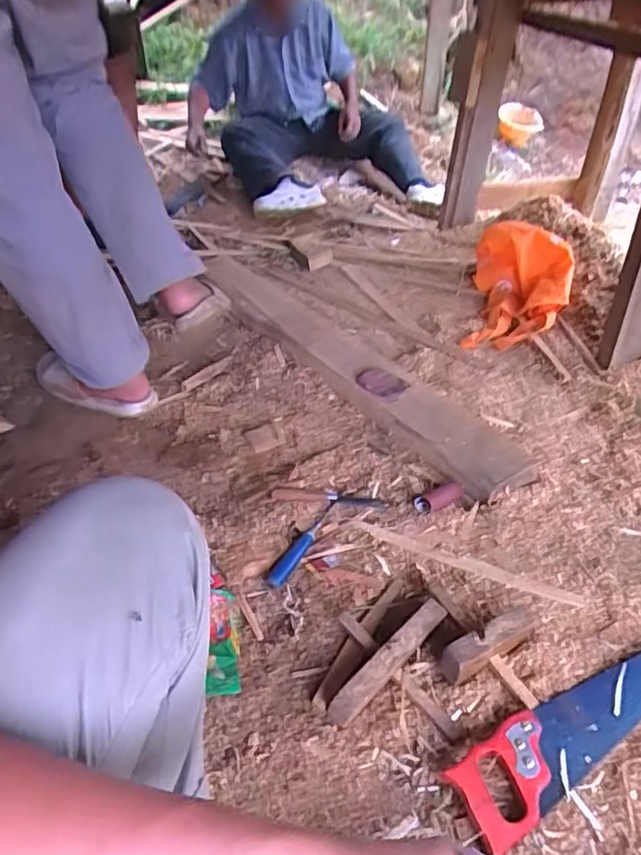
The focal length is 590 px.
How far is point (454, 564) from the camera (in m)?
0.898
